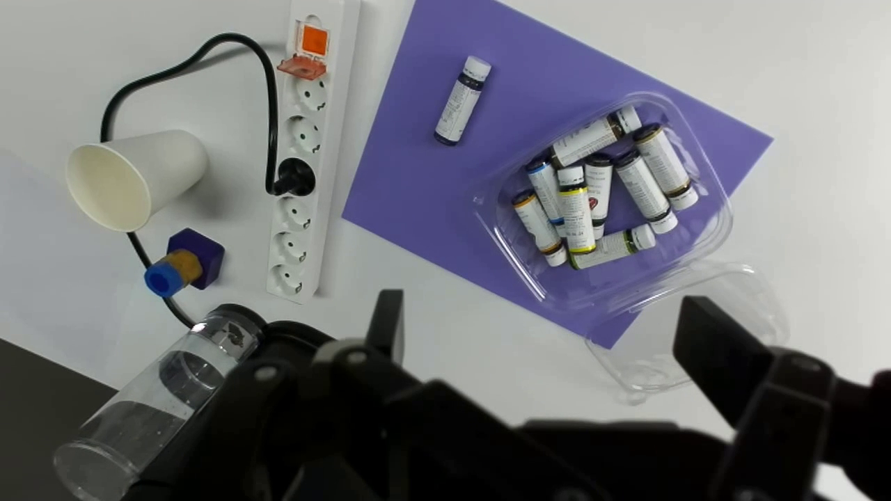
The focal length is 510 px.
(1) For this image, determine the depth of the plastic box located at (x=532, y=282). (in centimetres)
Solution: The depth is 54.6 centimetres.
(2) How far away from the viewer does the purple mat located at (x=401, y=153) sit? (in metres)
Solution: Around 0.515 metres.
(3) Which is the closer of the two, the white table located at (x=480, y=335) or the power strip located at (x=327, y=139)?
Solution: The power strip, by the look of it.
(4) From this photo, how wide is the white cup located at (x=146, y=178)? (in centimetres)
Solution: Roughly 8.5 centimetres.
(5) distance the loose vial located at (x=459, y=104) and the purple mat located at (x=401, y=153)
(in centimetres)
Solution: That's roughly 8.6 centimetres.
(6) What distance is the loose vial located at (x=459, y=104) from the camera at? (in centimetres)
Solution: About 45.9 centimetres.
